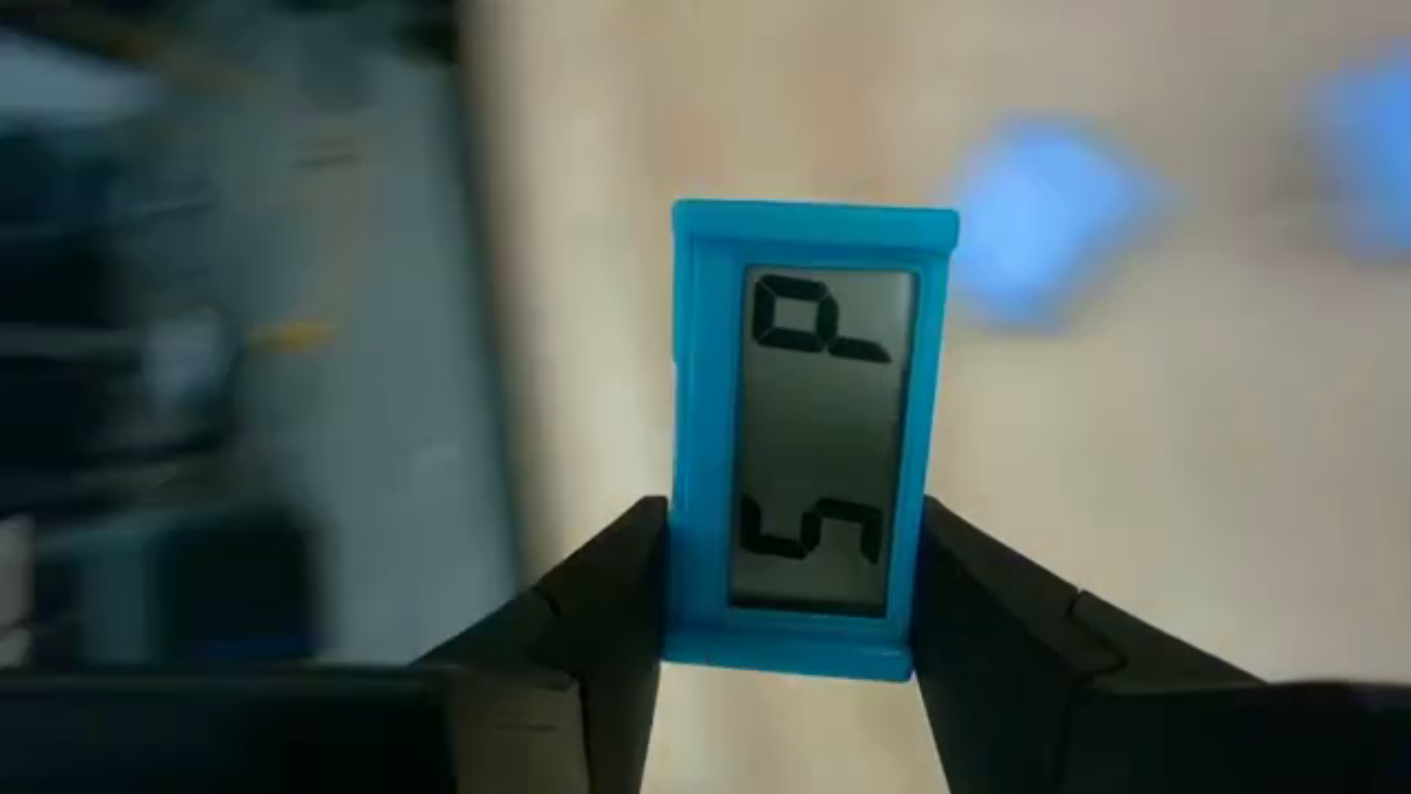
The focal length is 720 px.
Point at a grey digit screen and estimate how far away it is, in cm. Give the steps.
Pixel: (816, 431)
Endpoints: (812, 609), (831, 270)
Size in the image = sqrt((831 - 812)**2 + (609 - 270)**2) = 340 px
True size ~ 4.3 cm
Depth = focal length * true size / size in the image = 720 * 4.3 / 340 = 9.1 cm
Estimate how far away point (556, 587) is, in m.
0.074
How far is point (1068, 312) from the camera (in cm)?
23.1
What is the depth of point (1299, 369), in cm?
19.3
